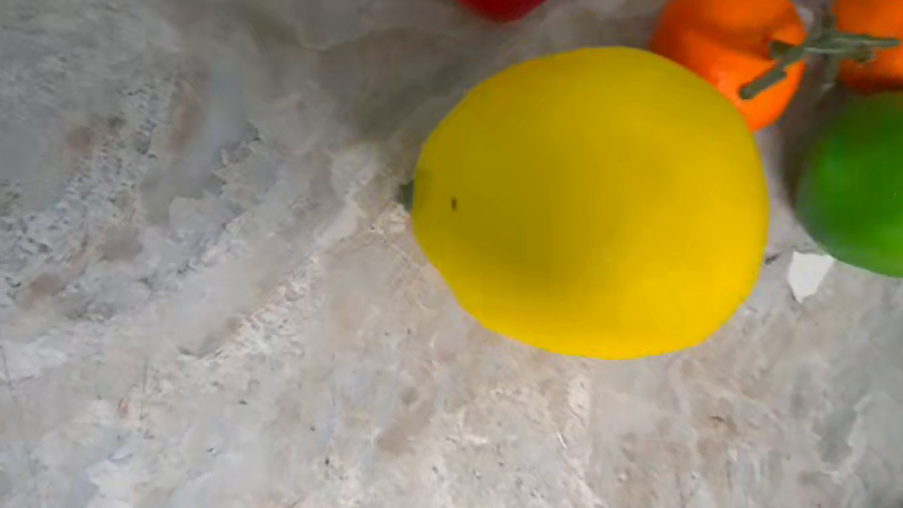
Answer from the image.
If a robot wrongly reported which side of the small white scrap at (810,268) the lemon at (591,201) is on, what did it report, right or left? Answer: Right
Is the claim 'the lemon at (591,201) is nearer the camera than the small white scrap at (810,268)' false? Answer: No
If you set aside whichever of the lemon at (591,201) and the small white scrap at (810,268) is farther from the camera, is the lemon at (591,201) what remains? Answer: Yes
